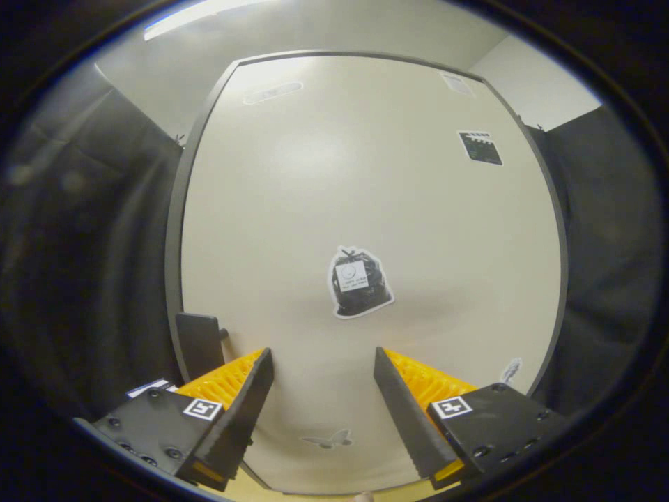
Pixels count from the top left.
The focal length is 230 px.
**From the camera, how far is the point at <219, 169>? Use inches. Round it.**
6 inches

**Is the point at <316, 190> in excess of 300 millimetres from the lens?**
no

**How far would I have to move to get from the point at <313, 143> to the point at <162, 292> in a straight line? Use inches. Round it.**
33 inches

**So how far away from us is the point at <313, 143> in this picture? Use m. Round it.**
0.15 metres

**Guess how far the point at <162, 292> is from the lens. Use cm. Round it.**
65 centimetres

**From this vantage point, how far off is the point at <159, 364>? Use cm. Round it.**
52 centimetres

